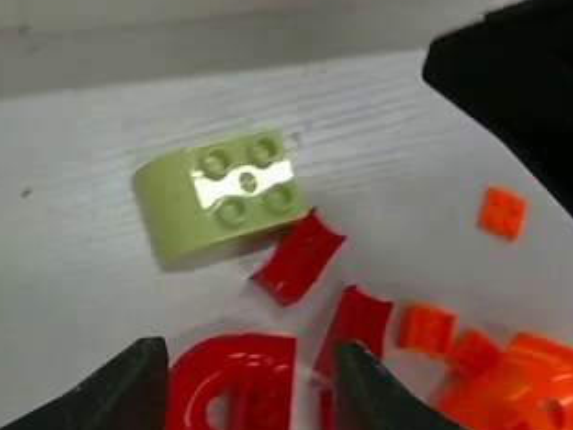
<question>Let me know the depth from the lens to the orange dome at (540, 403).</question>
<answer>about 23.4 cm</answer>
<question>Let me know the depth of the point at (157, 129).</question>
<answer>about 24.6 cm</answer>
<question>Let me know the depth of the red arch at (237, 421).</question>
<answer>about 21.4 cm</answer>
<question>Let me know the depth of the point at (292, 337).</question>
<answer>about 24.1 cm</answer>
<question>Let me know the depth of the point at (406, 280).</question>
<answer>about 25.7 cm</answer>
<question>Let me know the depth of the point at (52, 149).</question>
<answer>about 23.4 cm</answer>
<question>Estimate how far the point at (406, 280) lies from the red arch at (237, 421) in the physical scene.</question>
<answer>about 8.2 cm</answer>
